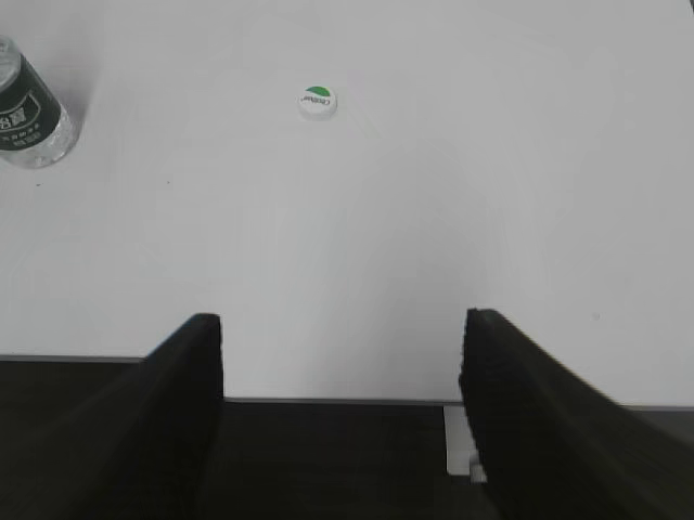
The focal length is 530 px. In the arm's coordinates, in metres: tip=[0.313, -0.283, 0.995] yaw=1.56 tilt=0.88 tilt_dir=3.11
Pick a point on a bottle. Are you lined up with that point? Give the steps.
Bottle: pixel (37, 129)
Spot straight below the gripper: (324, 480)
Error right in the image ≈ -0.209 m
Error up in the image ≈ 0.212 m
Image right, in the arm's axes = (cos(yaw), sin(yaw)) = (cos(1.56), sin(1.56)) = (0.011, 1.000)
Image up, in the arm's axes = (-sin(yaw), cos(yaw)) = (-1.000, 0.011)
Move = error right × image right + error up × image up = -0.209 × (0.011, 1.000) + 0.212 × (-1.000, 0.011) = (-0.214, -0.207) m
Target = tip + move = (0.313, -0.283) + (-0.214, -0.207) = (0.099, -0.490) m
Length of the move = √((-0.214)² + (-0.207)²) = 0.298 m
Lined up (within 0.02 m)? 0.298 ≥ 0.02, so no
